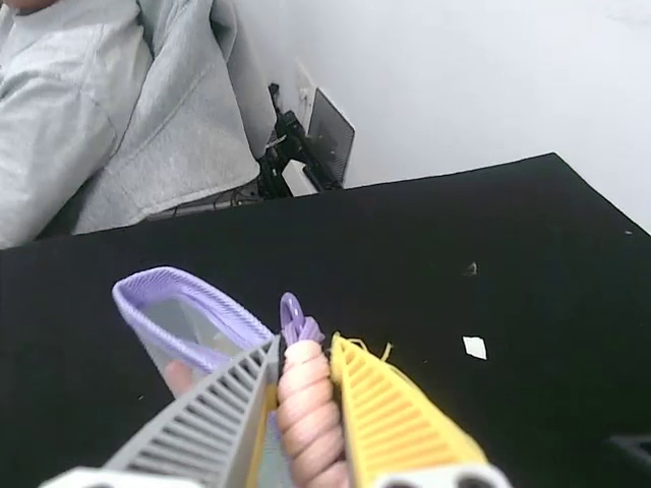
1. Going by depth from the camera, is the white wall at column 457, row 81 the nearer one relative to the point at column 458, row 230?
nope
